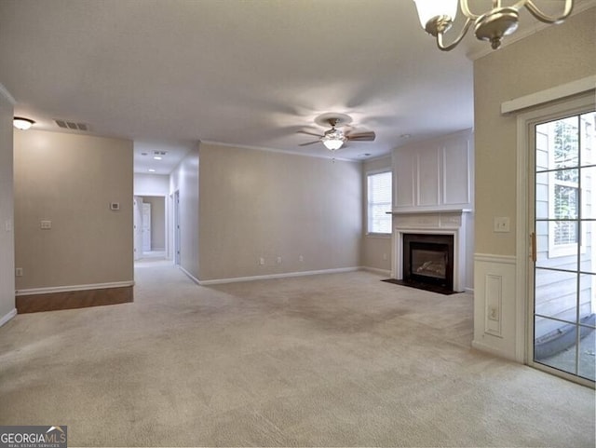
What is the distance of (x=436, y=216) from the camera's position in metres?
5.76

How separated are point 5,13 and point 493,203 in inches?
160

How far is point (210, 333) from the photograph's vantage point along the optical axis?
129 inches

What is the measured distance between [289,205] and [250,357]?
4379mm

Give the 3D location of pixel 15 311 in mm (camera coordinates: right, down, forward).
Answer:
(-3540, 1096, 3951)

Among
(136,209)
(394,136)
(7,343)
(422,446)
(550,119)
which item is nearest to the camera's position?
(422,446)

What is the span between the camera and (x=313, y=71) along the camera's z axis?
3131 millimetres

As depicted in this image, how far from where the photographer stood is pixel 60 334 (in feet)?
10.7

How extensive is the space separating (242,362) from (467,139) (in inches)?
195

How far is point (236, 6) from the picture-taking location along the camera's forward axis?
218cm

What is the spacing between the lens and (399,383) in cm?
226

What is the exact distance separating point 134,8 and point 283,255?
16.7 feet

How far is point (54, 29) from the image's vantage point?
2436mm

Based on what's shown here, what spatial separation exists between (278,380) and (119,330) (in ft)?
6.89

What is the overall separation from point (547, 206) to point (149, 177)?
9883 mm

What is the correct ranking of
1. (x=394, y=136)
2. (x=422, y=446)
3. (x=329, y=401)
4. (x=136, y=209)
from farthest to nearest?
1. (x=136, y=209)
2. (x=394, y=136)
3. (x=329, y=401)
4. (x=422, y=446)

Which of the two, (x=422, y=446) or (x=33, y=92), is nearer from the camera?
(x=422, y=446)

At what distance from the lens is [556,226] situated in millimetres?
2451

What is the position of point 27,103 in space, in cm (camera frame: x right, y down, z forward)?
(-340, -151, 396)

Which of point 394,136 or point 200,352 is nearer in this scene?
point 200,352

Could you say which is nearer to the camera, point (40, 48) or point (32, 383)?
point (32, 383)

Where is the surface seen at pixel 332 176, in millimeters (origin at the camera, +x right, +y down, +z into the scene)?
(817, -1111, 7379)

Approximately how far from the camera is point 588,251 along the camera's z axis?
2268 mm
